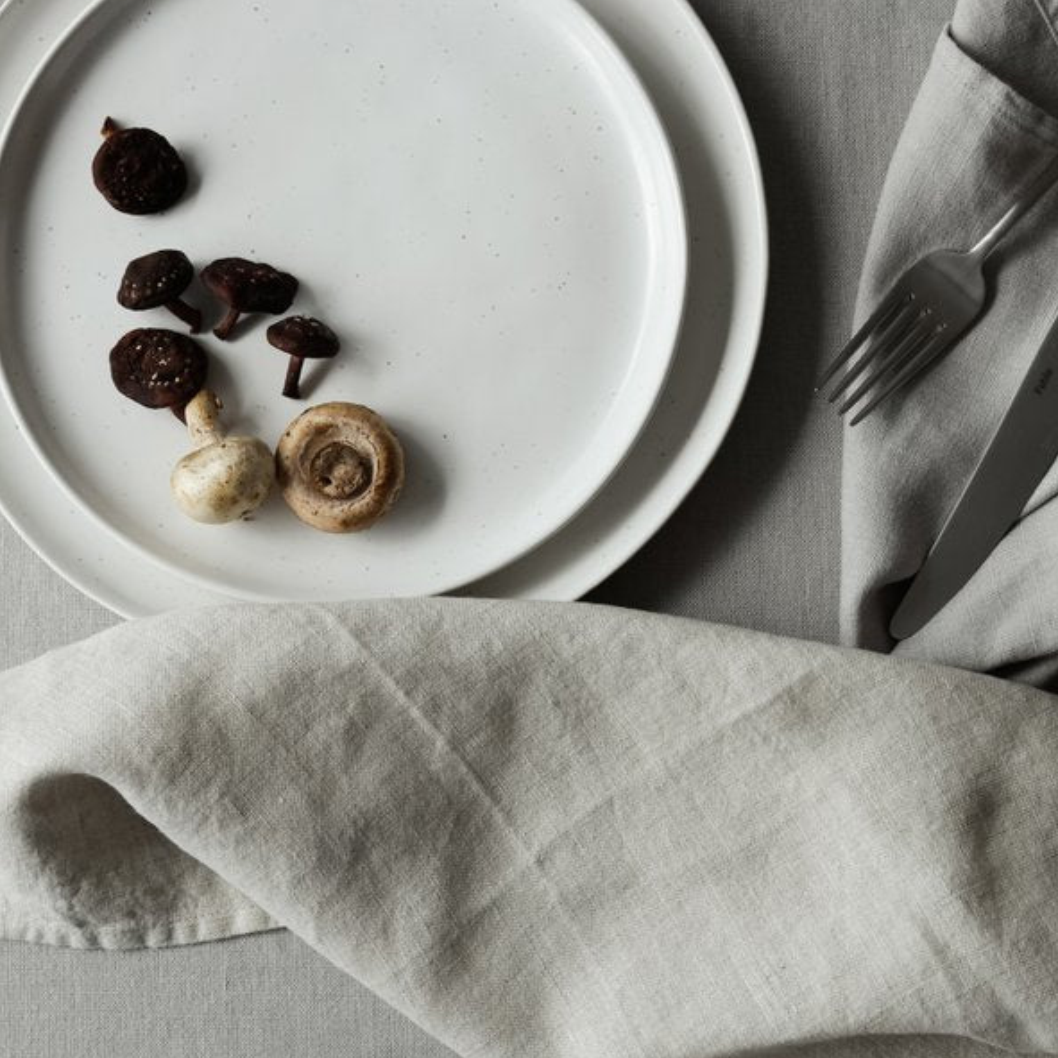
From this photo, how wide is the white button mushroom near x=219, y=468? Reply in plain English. The real width of the white button mushroom near x=219, y=468 is roughly 3.3 cm.
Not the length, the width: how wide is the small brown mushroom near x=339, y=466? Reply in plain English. The physical width of the small brown mushroom near x=339, y=466 comes out to 4.2 cm.
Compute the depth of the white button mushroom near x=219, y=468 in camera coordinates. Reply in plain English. The scene depth at the white button mushroom near x=219, y=468 is 66.8 cm.
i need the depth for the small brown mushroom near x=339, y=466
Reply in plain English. The camera's distance to the small brown mushroom near x=339, y=466 comes out to 67.8 cm.
